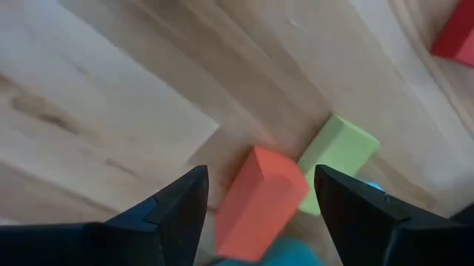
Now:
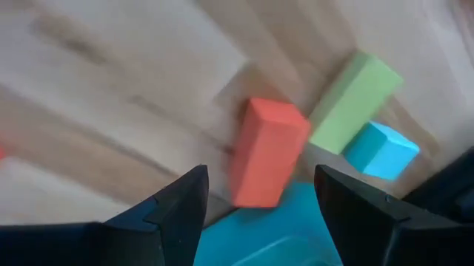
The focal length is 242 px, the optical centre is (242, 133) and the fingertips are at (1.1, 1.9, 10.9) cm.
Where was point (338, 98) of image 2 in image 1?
[317, 157]
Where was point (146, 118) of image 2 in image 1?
[121, 179]
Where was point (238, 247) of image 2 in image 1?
out of view
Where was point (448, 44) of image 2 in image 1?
[432, 104]
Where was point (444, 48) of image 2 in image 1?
[428, 108]
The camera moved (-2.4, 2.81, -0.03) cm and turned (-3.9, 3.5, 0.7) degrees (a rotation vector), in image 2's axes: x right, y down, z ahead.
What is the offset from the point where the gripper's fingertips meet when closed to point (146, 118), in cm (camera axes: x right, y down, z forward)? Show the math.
Match in image 1: (121, 179)
Lens distortion: small
Corrected for the turn = (121, 179) rotated by (3.9, -3.5, -0.7) degrees = (104, 165)
Shift in y = 165 - 118 = 47 px
Pixels from centre = 165 - 133 = 32 px
Depth = (focal length * move down - pixels from centre * move ahead) / shift = (242 * 2.81 - 32 * (-0.03)) / 47 = (680.02 - (-0.96)) / 47 = 680.98 / 47 = 14.5 cm
Right of the camera = (x - centre x) * depth / focal length = (146 - 242) * 14.5 / 242 = -5.8 cm
Down from the camera = (y - centre y) * depth / focal length = (118 - 133) * 14.5 / 242 = -0.9 cm
From the fingertips = (right, down, depth) - fingertips = (-5.8, -0.9, 14.5) - (1.1, 1.9, 10.9) = (-6.9, -2.8, 3.6) cm
Would closing now pinch that exact spot? no
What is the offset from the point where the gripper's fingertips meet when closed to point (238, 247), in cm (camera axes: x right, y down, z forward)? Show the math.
Match in image 1: out of view, so can't triangulate
Depth ≈ 15.6 cm
Right of the camera = (x - centre x) * depth / focal length = (238 - 242) * 15.6 / 242 = -0.3 cm
Down from the camera = (y - centre y) * depth / focal length = (247 - 133) * 15.6 / 242 = 7.3 cm
From the fingertips = (right, down, depth) - fingertips = (-0.3, 7.3, 15.6) - (1.1, 1.9, 10.9) = (-1.4, 5.4, 4.7) cm
Would closing now pinch that exact spot? no
